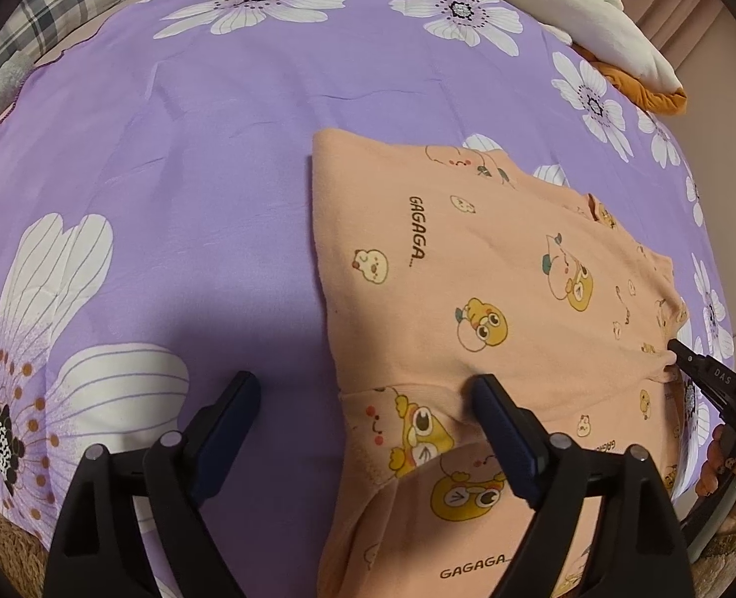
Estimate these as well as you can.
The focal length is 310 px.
Checking: how far is the point at column 389, row 318 from the purple flowered bedsheet near column 196, row 171 (cm)?
11.9 centimeters.
Is the purple flowered bedsheet near column 196, row 171 nearer than 5.2 centimeters to the camera or not?
No.
What's the range from the camera to the point at column 455, row 73 (cm)?
23.9 centimeters.
Q: distance between the point at column 189, row 158 and the point at column 455, row 73 (cm)?
26.6 centimeters.
What distance separates the point at column 378, row 208 from the camera (cm)?
11.5 centimeters.
